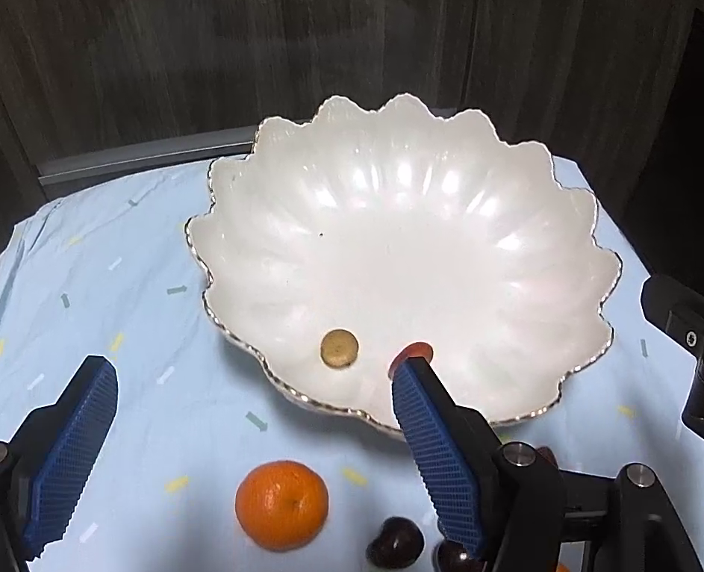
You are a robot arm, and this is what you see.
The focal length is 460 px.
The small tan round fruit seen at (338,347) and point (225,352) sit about 76 mm from each other.
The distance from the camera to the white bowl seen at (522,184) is 349 mm.
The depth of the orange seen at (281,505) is 201 mm.
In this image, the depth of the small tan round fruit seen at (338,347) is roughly 271 mm.
